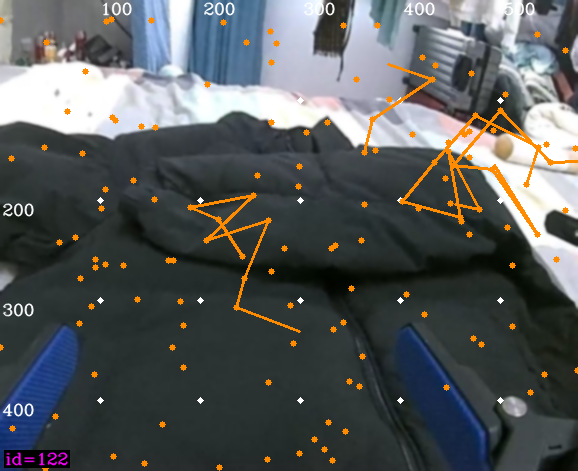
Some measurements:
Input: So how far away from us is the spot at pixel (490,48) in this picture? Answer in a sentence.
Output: I'd say 63.3 inches.
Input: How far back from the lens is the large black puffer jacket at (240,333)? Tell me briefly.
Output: About 10.0 inches from the camera.
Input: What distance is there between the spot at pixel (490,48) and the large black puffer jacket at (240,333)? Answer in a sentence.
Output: The distance is about 80.1 inches.
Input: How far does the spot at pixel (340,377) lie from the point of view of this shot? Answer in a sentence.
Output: It's roughly 9.4 inches from the lens.
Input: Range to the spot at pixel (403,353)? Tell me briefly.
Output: 4.4 inches from the camera.
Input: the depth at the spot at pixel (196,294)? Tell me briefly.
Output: Maybe 10.9 inches.
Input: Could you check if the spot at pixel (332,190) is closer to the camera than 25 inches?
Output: yep
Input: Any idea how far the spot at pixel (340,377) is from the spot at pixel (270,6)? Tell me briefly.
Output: Approximately 85.0 inches.
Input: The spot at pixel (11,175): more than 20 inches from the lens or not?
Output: nope
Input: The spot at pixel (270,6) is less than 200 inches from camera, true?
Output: yep
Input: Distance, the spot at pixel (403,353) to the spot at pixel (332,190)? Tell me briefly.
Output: 10.3 inches
